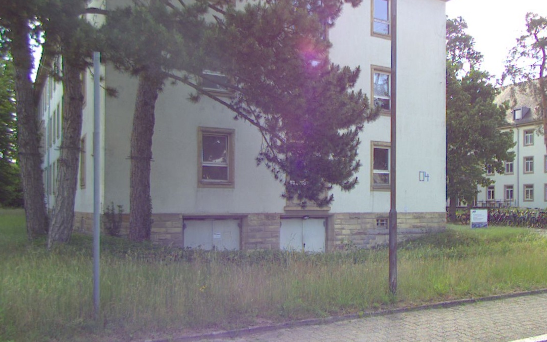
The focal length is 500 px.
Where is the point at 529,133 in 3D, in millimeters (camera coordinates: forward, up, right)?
(64338, 4763, 33399)

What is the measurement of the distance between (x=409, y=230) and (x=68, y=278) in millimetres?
20444

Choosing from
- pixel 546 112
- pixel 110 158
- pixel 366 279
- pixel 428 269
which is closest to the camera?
pixel 366 279

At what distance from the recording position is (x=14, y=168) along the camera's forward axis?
14.0 m

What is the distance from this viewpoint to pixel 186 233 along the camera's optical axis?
63.6 feet

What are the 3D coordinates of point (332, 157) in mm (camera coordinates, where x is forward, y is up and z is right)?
(13470, 330, 1613)

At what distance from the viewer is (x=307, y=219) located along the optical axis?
22.0 meters

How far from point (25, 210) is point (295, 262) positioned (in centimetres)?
864

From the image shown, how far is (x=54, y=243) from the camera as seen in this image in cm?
1088

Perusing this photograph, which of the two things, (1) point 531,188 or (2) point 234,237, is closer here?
(2) point 234,237

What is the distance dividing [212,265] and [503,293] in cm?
476

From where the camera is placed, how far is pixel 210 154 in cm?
2323

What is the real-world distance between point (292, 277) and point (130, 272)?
2.39m

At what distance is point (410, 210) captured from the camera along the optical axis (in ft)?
79.8

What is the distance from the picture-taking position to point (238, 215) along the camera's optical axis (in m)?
20.4

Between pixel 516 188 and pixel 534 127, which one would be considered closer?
pixel 534 127

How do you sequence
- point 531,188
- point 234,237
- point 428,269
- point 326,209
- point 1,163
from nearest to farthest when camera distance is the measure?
point 428,269
point 234,237
point 326,209
point 1,163
point 531,188

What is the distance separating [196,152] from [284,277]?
499 inches

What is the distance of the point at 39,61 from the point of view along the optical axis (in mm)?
8945

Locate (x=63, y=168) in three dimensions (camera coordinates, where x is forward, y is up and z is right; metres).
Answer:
(12.34, 0.04, -5.11)

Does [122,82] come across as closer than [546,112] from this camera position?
Yes

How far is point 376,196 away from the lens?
23.4 meters

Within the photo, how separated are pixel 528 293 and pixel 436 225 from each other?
17.8 meters
